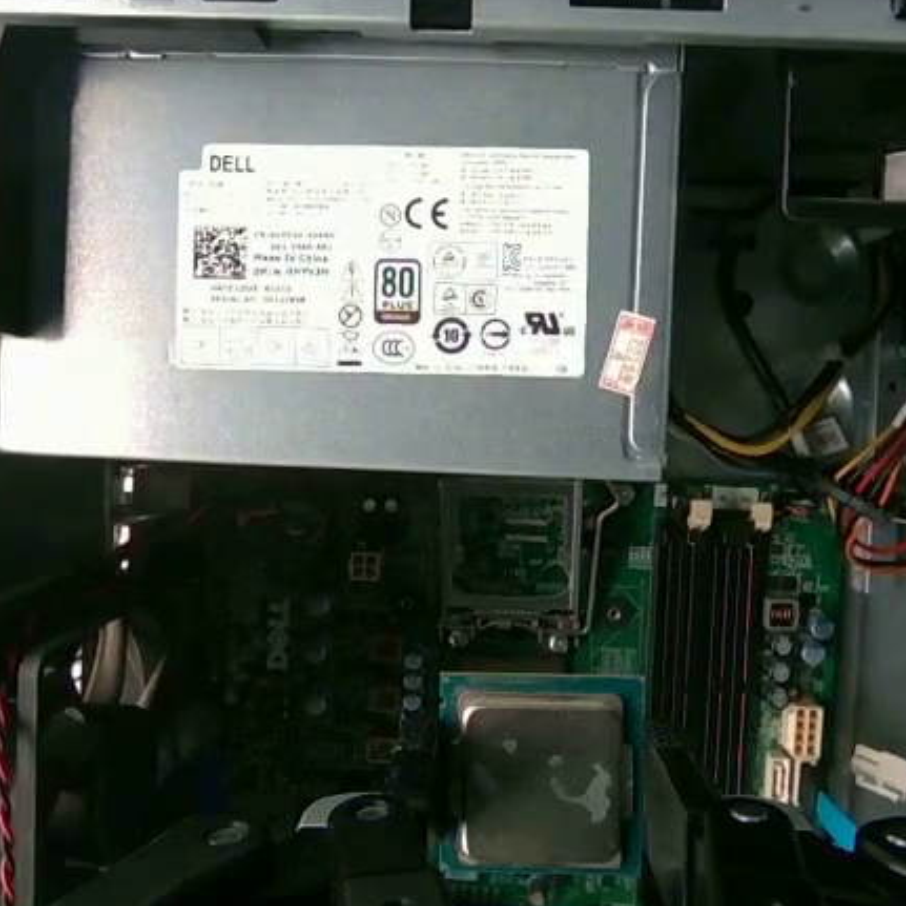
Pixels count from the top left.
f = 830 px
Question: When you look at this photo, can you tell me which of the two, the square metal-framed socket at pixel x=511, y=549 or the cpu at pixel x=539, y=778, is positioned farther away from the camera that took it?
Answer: the square metal-framed socket

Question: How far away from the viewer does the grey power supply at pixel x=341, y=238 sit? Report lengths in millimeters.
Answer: 156 millimeters

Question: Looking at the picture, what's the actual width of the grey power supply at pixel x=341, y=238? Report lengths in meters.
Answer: 0.079 meters

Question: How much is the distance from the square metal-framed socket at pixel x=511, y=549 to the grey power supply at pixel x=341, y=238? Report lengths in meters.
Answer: 0.165 meters

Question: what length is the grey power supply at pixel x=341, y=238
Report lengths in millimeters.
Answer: 115 millimeters

